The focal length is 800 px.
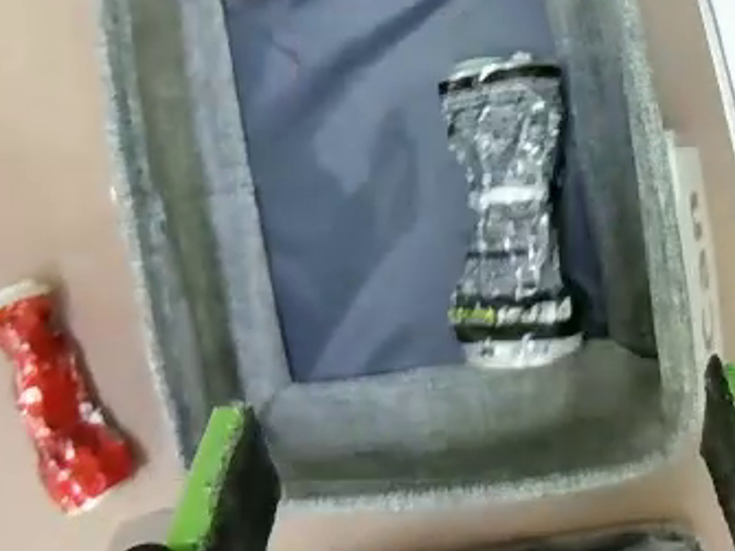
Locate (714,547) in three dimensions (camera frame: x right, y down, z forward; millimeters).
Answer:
(174, 144, 368)

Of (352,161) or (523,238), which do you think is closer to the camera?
(523,238)

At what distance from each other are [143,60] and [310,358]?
0.547 feet

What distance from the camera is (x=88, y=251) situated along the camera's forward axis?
0.434 metres

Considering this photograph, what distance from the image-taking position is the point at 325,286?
394mm

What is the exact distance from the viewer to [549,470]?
31.1cm

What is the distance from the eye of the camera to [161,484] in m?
0.442

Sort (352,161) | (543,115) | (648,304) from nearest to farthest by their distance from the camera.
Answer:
(543,115)
(648,304)
(352,161)

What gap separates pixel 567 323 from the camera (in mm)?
320

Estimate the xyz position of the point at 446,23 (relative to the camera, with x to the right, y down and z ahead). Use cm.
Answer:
(3.6, -11.9, 36.3)

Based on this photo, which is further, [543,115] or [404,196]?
[404,196]

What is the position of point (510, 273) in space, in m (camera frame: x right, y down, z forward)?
(0.059, -0.001, 0.327)

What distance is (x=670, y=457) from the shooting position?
0.940ft

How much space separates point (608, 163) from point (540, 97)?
0.195ft

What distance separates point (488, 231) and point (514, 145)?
0.038 metres

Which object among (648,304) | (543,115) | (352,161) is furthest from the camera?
(352,161)

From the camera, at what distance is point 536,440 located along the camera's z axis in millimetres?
356

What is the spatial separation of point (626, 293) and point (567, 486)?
10.0 cm

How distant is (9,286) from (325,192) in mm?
189

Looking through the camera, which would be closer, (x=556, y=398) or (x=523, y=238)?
(x=523, y=238)

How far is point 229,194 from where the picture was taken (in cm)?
39.8

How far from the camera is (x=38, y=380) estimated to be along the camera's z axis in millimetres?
407

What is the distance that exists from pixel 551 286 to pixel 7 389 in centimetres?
33.9
